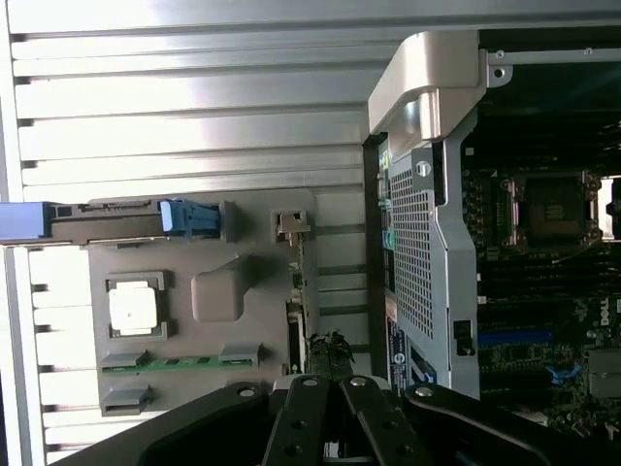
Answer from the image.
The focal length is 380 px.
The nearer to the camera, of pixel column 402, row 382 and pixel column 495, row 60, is pixel column 495, row 60.
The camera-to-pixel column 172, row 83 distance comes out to 0.367 m.
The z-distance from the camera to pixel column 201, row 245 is 0.365 m.
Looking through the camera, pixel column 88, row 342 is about 0.372 m away.
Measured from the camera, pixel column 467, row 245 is 0.209 m away.
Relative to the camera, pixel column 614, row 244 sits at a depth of 0.363 m.
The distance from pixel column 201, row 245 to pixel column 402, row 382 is 0.232 m.
